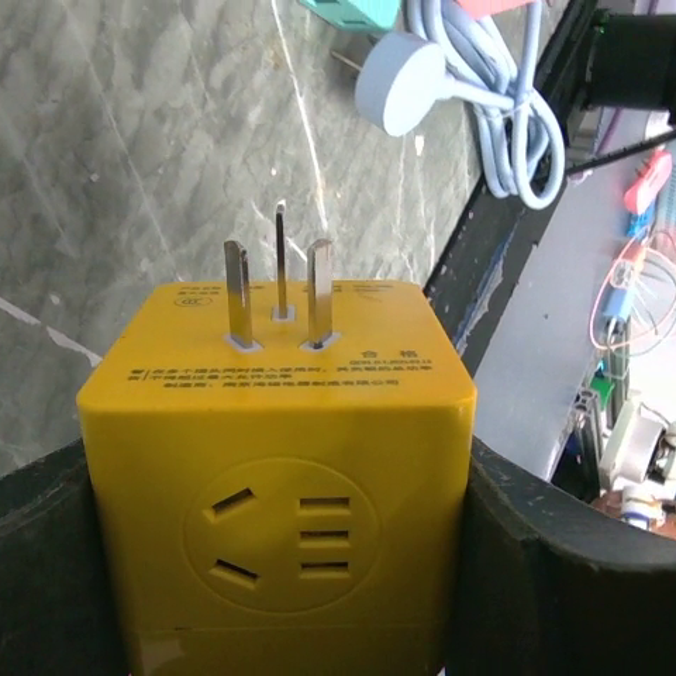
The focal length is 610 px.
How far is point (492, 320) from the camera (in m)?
0.450
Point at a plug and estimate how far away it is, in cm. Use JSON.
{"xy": [403, 83], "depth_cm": 22.2}
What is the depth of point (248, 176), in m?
0.220
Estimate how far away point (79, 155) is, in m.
0.167
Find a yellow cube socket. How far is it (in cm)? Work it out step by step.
Pixel: (279, 447)
Edge pixels: (88, 461), (468, 461)
Size in the image = 468 − 88 = 380 px
Actual size ≈ 5.6 cm
Distance = focal length × actual size / size in the image = 610 × 5.6 / 380 = 9.0 cm
